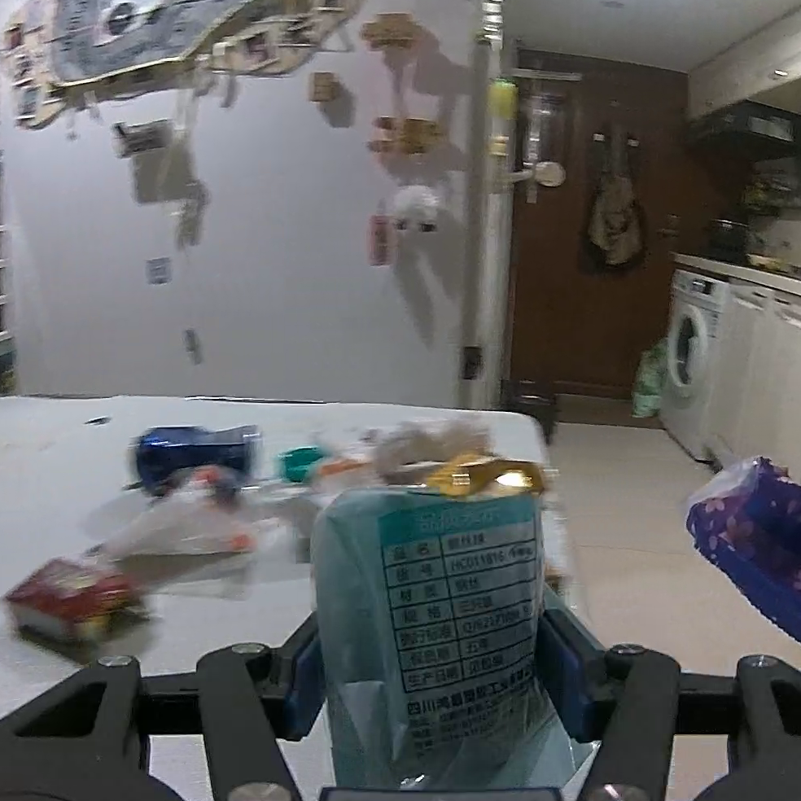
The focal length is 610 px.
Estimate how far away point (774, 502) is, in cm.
21.5
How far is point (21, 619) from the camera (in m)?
0.31
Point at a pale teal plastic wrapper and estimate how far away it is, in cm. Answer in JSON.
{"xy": [429, 586], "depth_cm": 11.8}
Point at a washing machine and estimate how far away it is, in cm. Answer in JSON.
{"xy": [700, 296], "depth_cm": 249.7}
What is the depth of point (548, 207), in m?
2.92
